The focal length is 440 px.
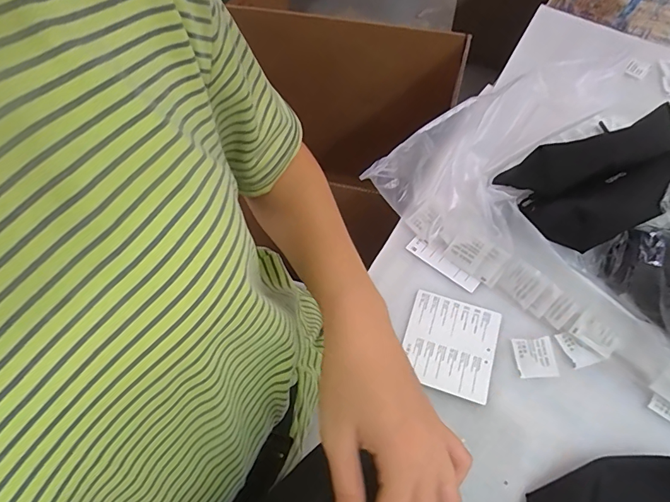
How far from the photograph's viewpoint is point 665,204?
0.442 metres

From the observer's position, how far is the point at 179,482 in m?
0.260

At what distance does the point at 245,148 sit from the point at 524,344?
12.91 inches

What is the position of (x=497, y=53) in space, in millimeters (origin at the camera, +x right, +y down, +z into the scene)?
(618, -750, 1664)

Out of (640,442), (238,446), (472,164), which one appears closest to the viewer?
(238,446)

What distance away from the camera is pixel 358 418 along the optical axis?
0.242 m

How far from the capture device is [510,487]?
0.379 metres

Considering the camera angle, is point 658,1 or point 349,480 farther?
point 658,1

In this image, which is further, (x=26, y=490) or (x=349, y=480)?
(x=349, y=480)

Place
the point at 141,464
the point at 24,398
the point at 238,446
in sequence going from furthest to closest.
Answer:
the point at 238,446 → the point at 141,464 → the point at 24,398

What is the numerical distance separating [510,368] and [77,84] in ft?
1.370

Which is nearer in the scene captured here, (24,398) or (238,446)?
(24,398)

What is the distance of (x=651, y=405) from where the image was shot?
1.321 ft

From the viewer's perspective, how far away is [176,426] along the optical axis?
239 mm

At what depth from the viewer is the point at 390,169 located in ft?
1.727

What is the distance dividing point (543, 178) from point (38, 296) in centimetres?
44.5

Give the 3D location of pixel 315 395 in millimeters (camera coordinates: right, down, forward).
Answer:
(-18, 133, 403)

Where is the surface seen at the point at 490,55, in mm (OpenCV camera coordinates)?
(597, -750, 1680)

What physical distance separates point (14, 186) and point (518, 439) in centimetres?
41.9

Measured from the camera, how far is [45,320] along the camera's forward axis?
0.569 feet

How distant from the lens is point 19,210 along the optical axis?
0.165 m

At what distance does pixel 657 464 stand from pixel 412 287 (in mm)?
257

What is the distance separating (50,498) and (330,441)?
13.3 cm
